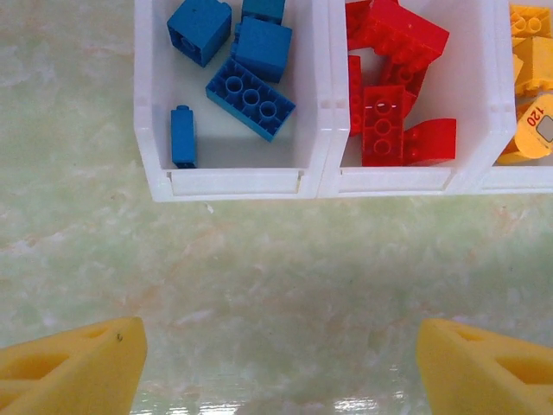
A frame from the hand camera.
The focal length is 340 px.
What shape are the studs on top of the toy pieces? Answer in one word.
Round
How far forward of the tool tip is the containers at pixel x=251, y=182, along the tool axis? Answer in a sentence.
For the fingertips to be even with the containers at pixel x=251, y=182, the arm must advance 152mm.
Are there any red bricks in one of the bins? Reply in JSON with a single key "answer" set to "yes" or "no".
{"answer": "yes"}
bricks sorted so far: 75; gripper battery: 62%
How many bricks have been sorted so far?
So far, 75 bricks have been sorted.
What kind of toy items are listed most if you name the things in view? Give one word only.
Bricks
